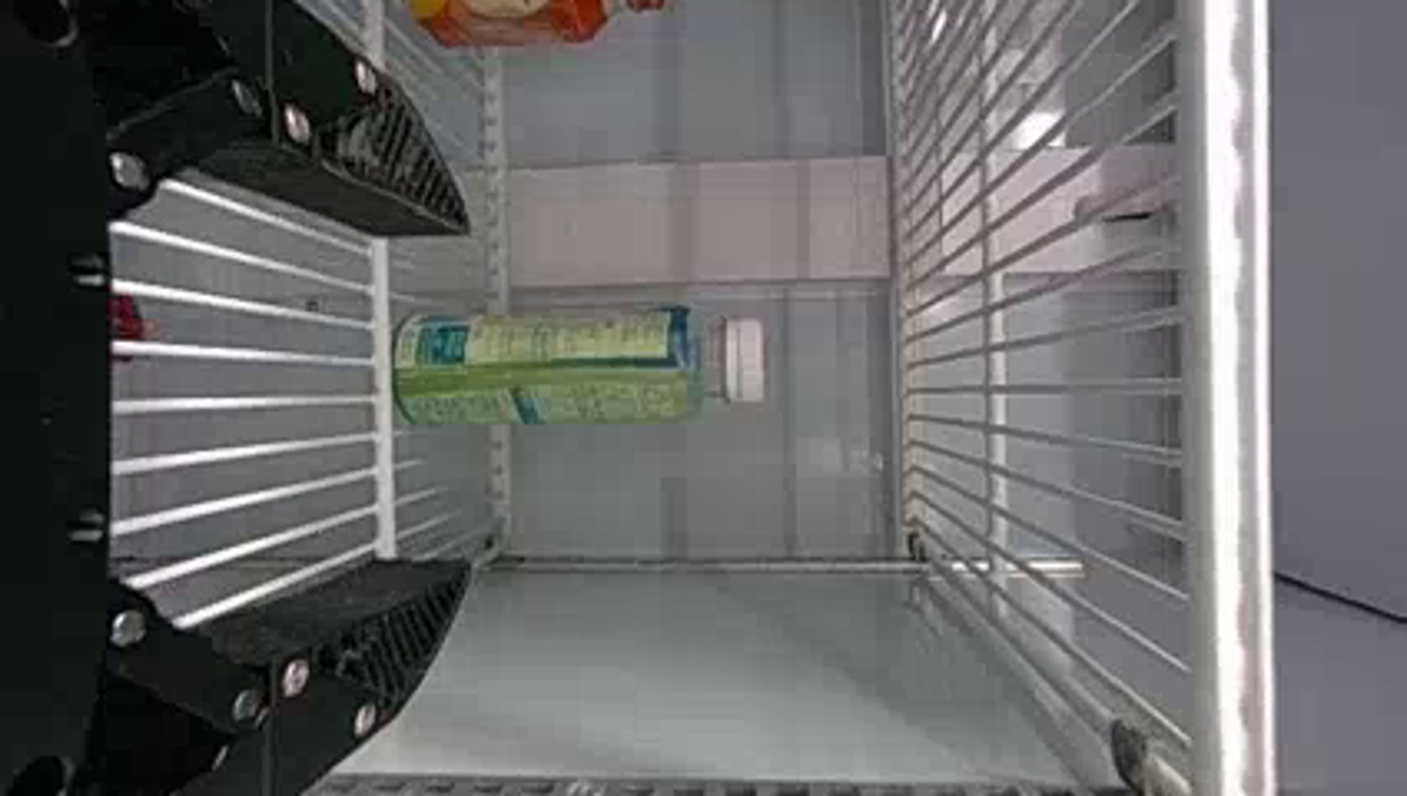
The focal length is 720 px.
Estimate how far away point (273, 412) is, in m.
0.523
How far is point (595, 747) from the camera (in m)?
0.230
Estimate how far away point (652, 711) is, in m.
0.256
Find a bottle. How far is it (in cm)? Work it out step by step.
Position in the image: (628, 366)
Edges: (396, 373), (761, 363)
Size in the image = sqrt((761 - 396)**2 + (373 - 363)**2) = 365 px
Actual size ~ 17.2 cm
Depth = focal length * actual size / size in the image = 720 * 17.2 / 365 = 33.9 cm
